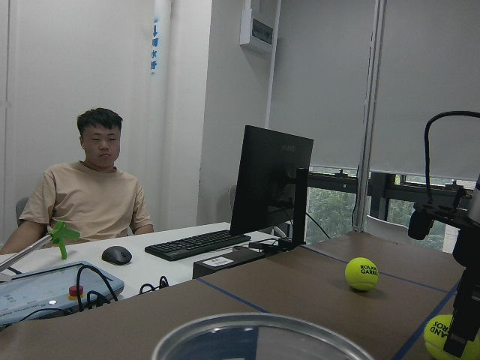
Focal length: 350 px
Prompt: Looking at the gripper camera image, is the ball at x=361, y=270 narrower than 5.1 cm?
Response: Nope.

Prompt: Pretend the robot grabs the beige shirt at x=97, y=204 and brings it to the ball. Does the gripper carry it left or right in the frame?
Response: Right.

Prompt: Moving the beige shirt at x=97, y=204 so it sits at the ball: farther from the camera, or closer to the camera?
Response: Closer.

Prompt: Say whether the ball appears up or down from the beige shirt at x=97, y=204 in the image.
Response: Down.

